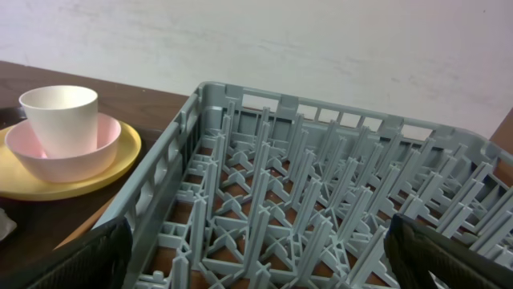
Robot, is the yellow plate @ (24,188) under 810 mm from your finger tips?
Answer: yes
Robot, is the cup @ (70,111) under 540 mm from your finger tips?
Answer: yes
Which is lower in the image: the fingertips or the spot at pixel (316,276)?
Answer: the spot at pixel (316,276)
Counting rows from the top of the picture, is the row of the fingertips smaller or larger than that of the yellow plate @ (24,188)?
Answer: larger
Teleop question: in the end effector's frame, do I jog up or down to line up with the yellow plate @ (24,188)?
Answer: down
